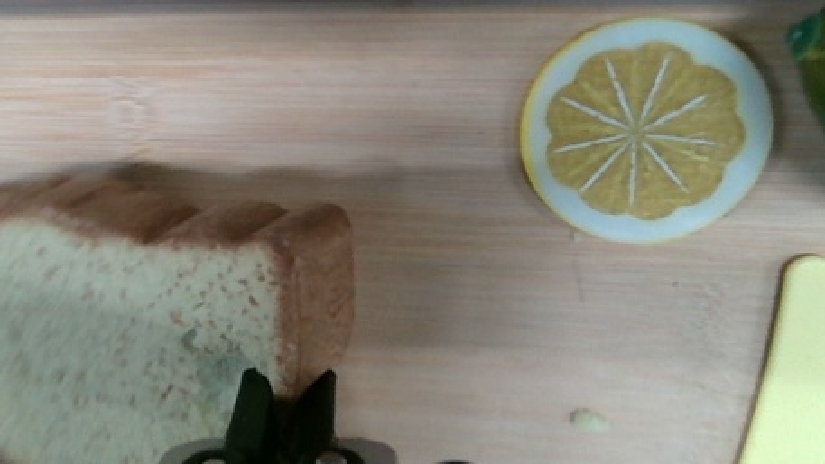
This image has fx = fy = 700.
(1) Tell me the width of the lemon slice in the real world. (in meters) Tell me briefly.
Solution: About 0.058 m.
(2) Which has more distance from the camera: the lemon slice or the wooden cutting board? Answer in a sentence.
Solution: The wooden cutting board is farther.
